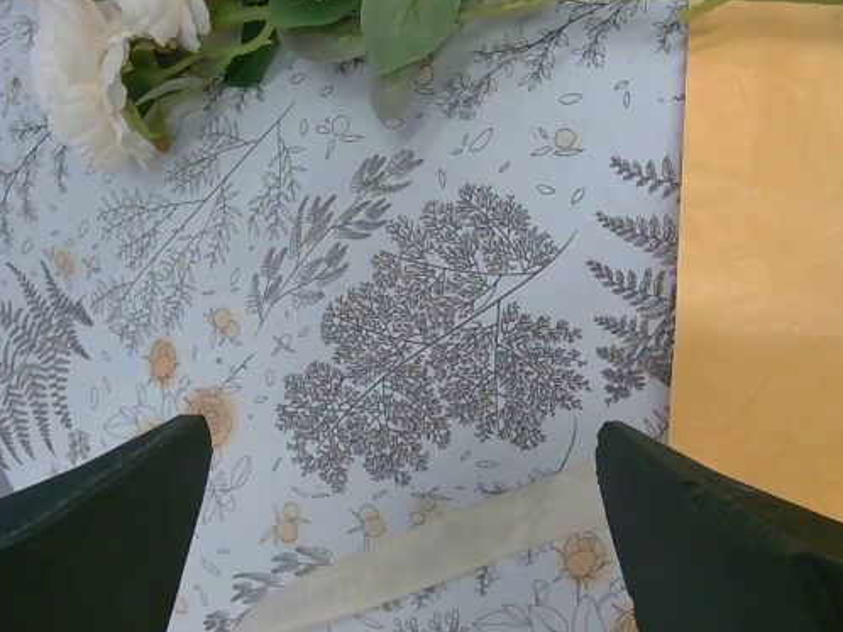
fingertip-to-orange paper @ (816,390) lateral offset - Right by 14cm.
the orange paper approach-axis distance ahead of gripper - 5cm.
the cream ribbon L/R of the jaws - Right.
forward reach from the gripper tips to the floral-print cloth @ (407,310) - 11cm.
